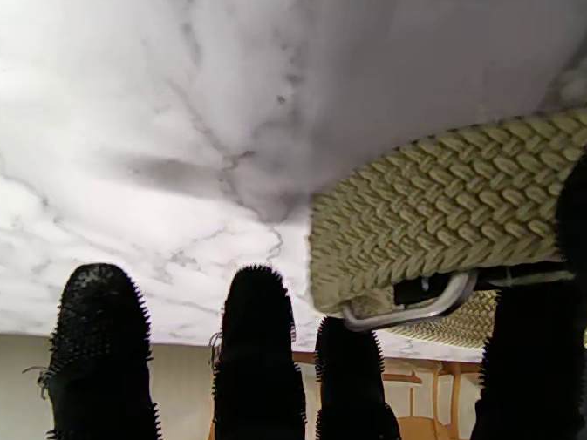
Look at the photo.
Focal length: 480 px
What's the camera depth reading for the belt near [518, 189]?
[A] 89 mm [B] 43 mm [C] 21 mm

A

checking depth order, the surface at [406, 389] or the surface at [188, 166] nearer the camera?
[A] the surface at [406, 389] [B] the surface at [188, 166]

B

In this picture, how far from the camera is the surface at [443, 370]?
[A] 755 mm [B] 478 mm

A

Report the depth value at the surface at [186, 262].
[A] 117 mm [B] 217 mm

B

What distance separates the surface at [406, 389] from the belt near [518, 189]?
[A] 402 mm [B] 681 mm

B

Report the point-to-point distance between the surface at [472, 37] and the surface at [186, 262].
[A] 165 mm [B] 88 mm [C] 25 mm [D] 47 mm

A

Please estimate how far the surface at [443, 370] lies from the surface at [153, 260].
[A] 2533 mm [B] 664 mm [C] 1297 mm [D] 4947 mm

B

